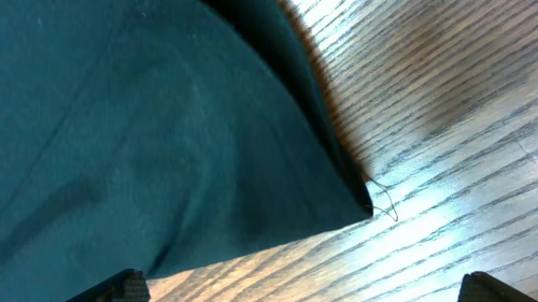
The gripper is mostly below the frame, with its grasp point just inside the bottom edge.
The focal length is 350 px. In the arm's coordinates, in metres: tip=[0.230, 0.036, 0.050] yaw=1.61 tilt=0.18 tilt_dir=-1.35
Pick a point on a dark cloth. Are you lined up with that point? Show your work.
Dark cloth: at (156, 162)
Where the gripper would land: (327, 186)
Gap right in the picture ≈ -0.078 m
Gap up in the picture ≈ 0.002 m
Picture right, in the arm's axes = (cos(yaw), sin(yaw)) = (cos(1.61), sin(1.61)) = (-0.039, 0.999)
Picture up, in the arm's axes = (-sin(yaw), cos(yaw)) = (-0.999, -0.039)
Move = gap right × picture right + gap up × picture up = -0.078 × (-0.039, 0.999) + 0.002 × (-0.999, -0.039) = (0.001, -0.078) m
Target = tip + move = (0.230, 0.036) + (0.001, -0.078) = (0.231, -0.042) m
Length of the move = √(0.001² + (-0.078)²) = 0.078 m
Lined up (within 0.02 m)? 0.078 ≥ 0.02, so no
